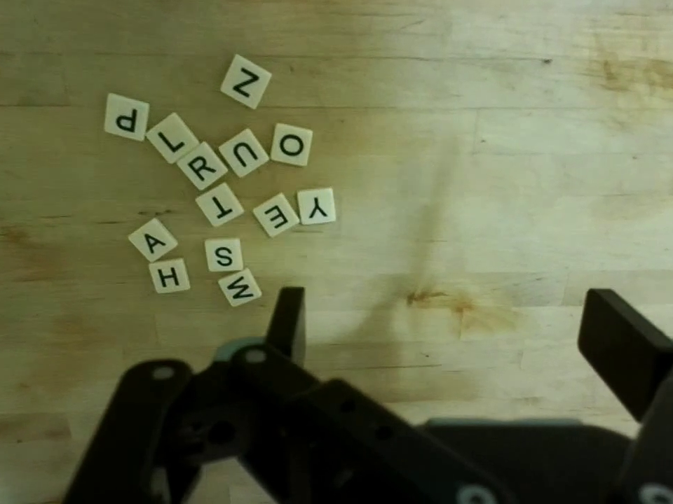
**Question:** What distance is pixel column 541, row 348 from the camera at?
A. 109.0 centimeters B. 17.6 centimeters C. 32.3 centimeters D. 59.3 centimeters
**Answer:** C. 32.3 centimeters

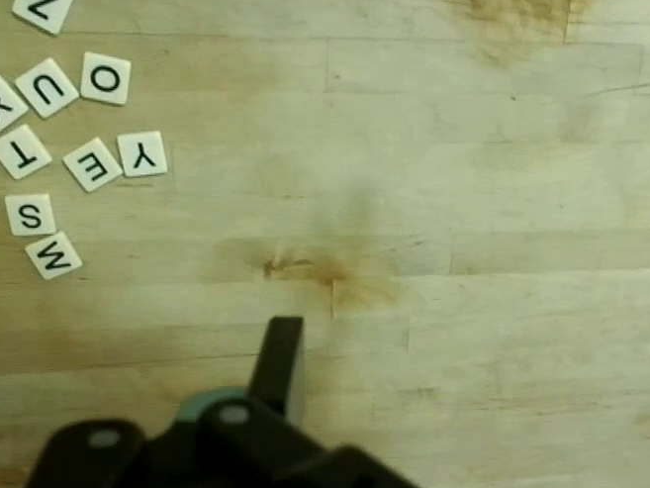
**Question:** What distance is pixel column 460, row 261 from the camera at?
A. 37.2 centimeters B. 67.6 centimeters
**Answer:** A. 37.2 centimeters

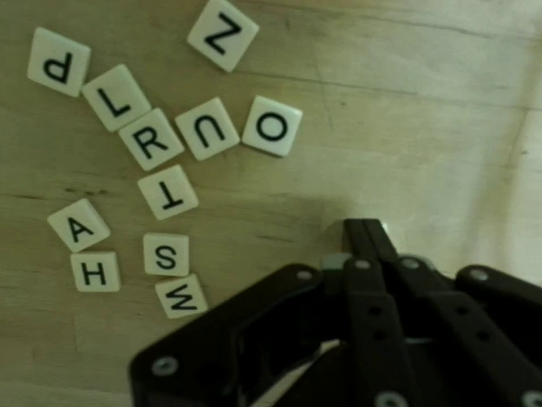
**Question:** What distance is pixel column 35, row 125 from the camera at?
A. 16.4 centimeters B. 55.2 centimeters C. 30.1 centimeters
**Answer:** A. 16.4 centimeters

